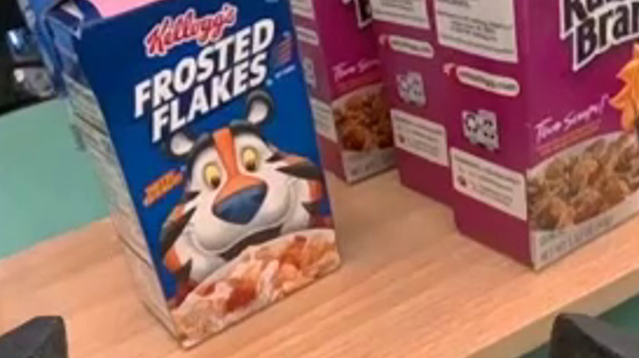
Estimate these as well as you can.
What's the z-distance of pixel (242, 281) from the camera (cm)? 27.3
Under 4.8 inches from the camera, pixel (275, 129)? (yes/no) No.
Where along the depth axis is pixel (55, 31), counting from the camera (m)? 0.234
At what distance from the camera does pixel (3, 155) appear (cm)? 55.2
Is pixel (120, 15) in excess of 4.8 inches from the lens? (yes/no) Yes.
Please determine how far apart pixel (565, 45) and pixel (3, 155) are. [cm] 43.8
